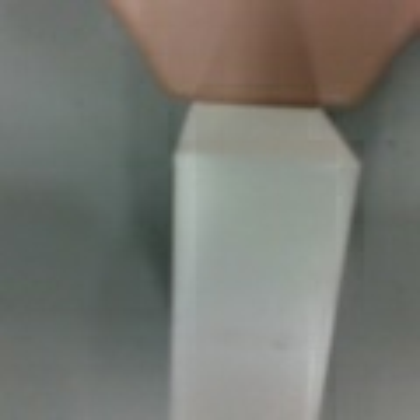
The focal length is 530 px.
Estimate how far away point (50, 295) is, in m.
0.109
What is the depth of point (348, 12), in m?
0.071
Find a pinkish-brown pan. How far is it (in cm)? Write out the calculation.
Location: (264, 47)
Edges: (145, 52), (393, 52)
Apparent span = 393 - 145 = 248 px
Real span: about 3.4 cm
Distance = focal length * real span / apparent span = 530 * 3.4 / 248 = 7.3 cm
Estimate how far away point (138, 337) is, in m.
0.113
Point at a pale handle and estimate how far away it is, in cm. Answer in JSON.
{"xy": [264, 264], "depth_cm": 5.9}
